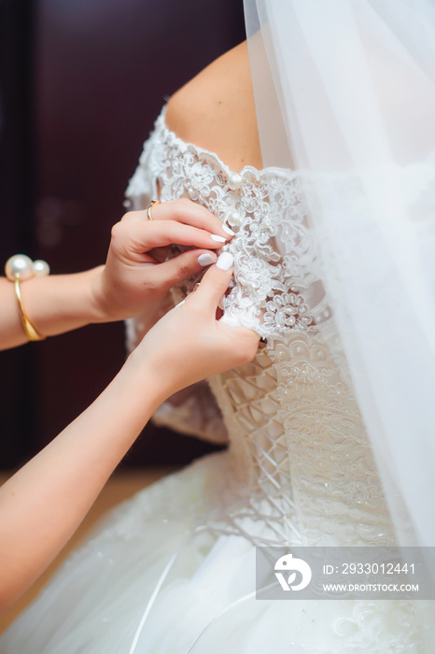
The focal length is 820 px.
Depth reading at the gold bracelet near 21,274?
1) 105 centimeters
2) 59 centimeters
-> 2
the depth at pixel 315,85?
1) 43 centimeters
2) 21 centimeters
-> 1
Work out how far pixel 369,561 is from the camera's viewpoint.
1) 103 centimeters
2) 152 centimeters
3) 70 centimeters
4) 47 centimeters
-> 4
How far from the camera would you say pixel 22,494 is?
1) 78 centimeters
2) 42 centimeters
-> 2
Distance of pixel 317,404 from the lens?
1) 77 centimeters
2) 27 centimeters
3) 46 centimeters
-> 3
